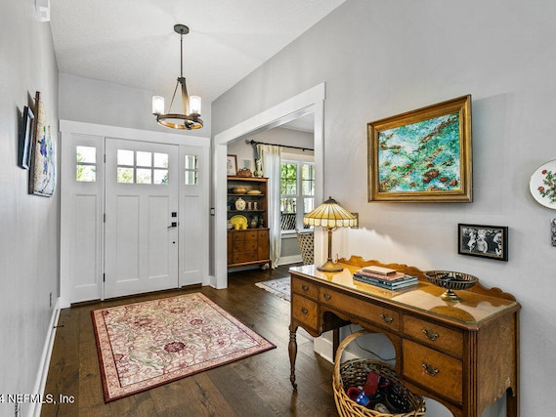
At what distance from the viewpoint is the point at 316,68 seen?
2.75 m

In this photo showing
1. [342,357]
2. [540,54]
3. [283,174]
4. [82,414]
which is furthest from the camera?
[283,174]

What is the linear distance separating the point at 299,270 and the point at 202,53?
8.39ft

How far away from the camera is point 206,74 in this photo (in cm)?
380

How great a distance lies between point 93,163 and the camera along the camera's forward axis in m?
3.96

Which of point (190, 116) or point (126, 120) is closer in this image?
point (190, 116)

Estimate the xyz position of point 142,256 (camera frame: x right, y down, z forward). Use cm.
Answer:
(-190, 67, 427)

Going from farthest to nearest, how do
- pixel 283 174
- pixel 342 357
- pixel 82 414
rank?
pixel 283 174 > pixel 342 357 > pixel 82 414

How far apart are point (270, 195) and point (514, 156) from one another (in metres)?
4.56

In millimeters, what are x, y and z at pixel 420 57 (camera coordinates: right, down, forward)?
(907, -962, 1920)

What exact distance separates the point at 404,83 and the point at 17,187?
7.45 feet

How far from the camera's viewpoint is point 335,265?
2239mm

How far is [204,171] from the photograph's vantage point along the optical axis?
187 inches

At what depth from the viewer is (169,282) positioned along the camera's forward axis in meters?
4.47

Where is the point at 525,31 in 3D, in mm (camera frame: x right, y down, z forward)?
(1209, -865, 1473)

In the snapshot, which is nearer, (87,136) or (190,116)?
(190,116)

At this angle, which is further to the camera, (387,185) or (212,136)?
(212,136)

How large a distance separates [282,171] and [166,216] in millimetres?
2672

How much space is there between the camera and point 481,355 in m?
1.24

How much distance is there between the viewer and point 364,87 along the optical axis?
2282 millimetres

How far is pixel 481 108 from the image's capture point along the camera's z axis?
1620 millimetres

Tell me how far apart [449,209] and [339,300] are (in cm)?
84

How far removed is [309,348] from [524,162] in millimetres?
2162
